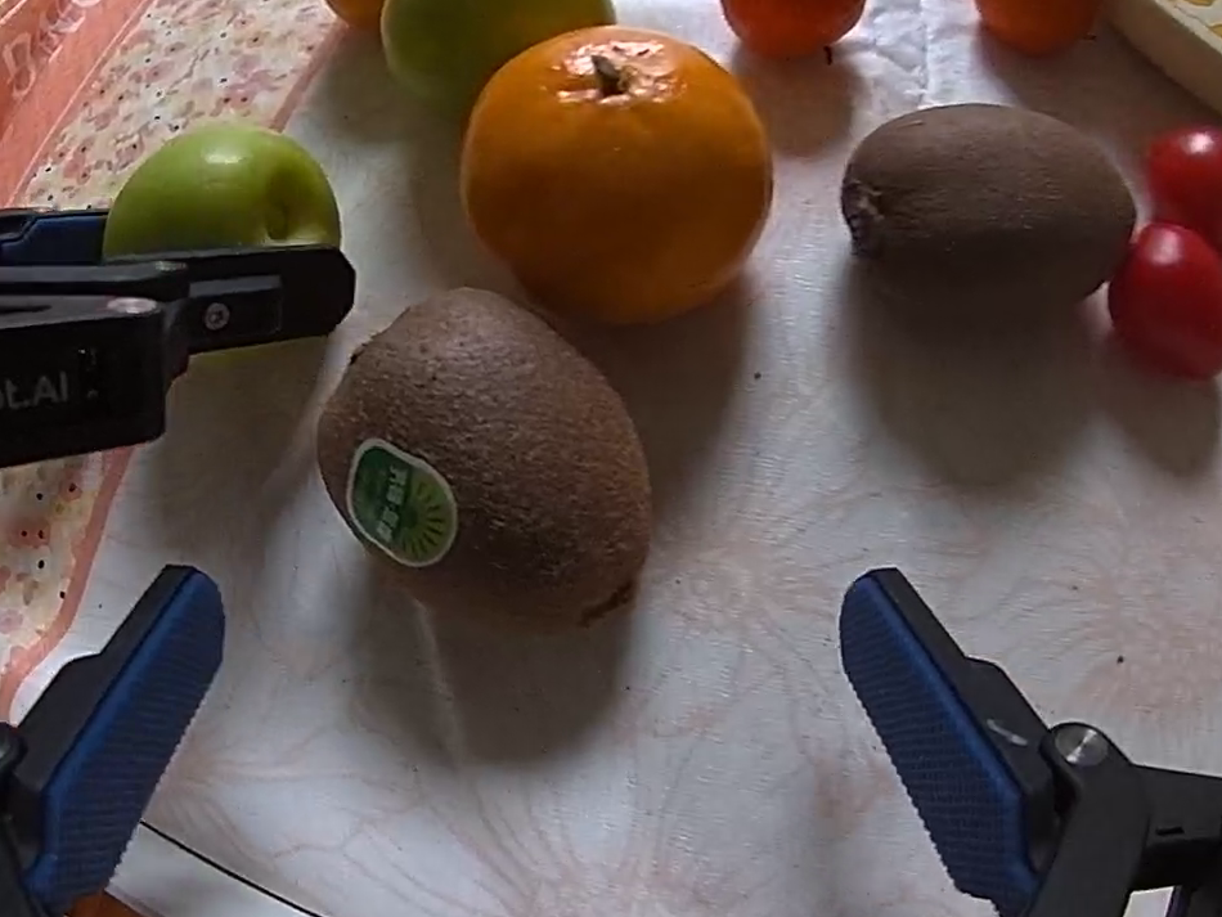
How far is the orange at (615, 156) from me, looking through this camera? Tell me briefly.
Maybe 12.7cm.

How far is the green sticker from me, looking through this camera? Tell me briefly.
Maybe 11.8cm.

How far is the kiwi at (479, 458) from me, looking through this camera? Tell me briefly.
Maybe 11.7cm.

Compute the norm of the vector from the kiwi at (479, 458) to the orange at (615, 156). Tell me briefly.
Estimated: 5.4cm.

